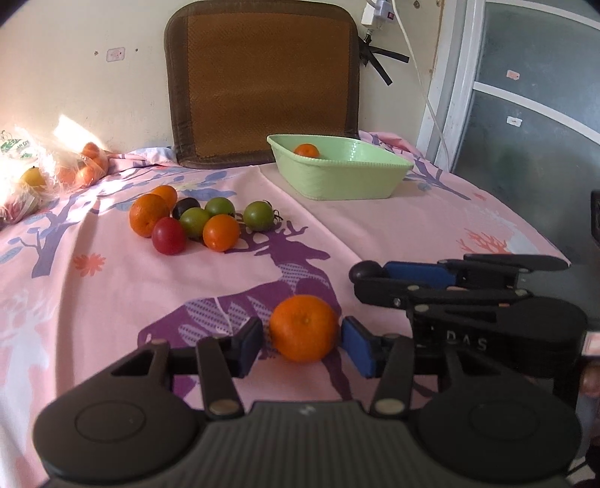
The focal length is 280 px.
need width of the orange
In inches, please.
1.5 inches
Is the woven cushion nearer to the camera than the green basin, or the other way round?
The green basin
